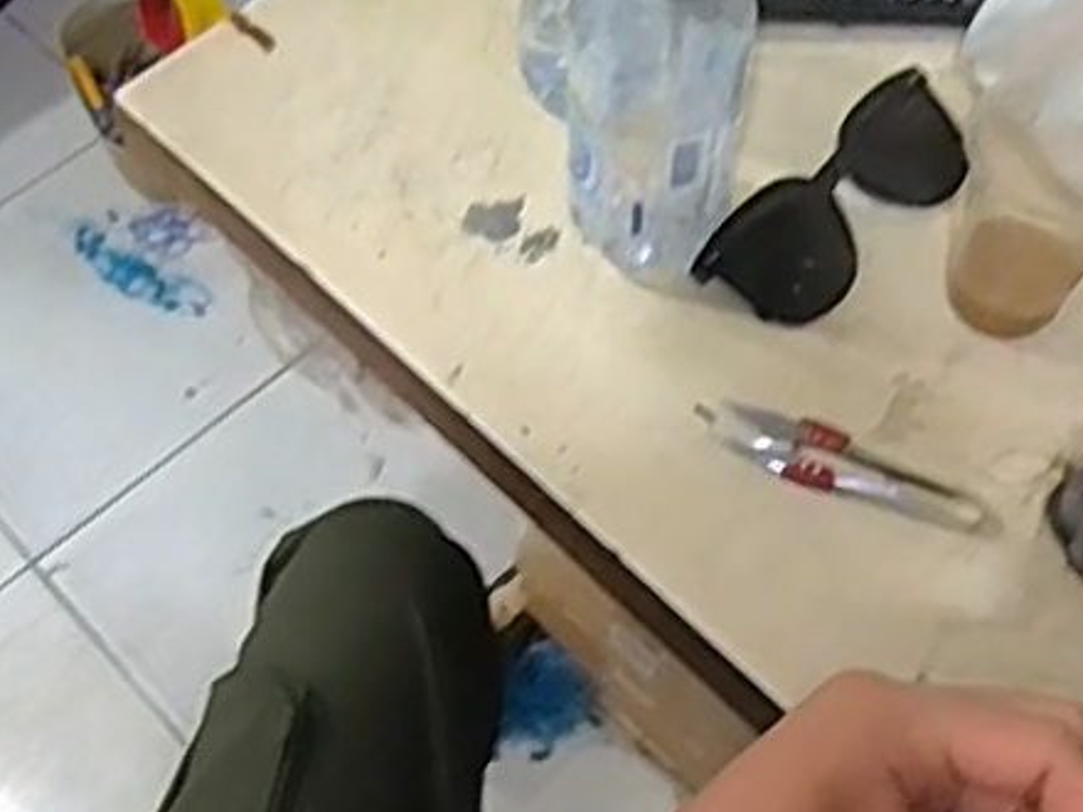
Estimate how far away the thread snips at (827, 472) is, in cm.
53.1
